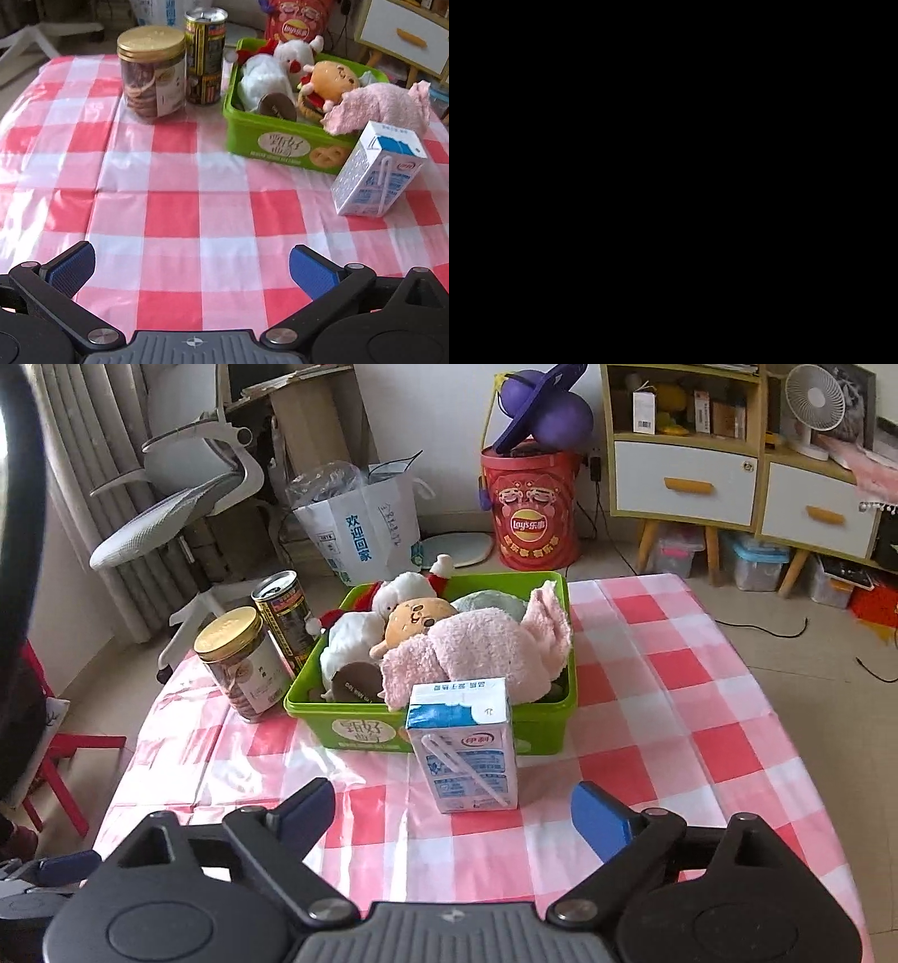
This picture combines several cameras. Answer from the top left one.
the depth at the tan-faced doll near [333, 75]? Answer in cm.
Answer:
I'd say 29.8 cm.
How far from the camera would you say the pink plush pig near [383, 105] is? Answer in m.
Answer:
Looks like 0.265 m.
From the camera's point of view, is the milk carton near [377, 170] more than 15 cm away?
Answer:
Yes.
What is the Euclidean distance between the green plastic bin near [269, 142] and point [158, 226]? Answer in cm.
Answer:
It's about 14.9 cm.
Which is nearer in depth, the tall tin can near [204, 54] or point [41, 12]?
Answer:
The tall tin can near [204, 54] is in front.
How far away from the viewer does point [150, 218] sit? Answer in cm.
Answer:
29.2 cm, roughly.
